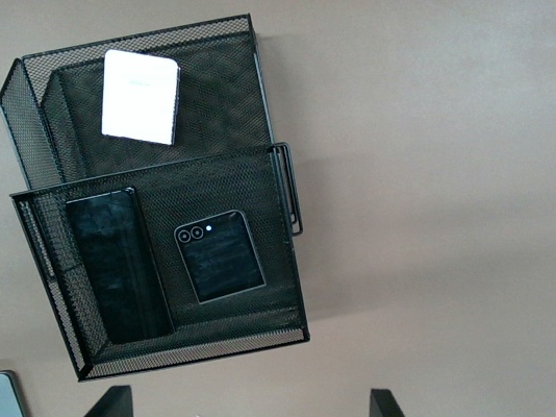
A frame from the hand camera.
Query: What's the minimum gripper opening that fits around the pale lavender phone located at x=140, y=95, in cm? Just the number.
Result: 7.6
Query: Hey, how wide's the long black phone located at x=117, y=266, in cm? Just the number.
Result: 6.8
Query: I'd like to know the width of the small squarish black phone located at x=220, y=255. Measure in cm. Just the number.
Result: 7.0
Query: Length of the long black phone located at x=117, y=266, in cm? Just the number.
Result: 15.3
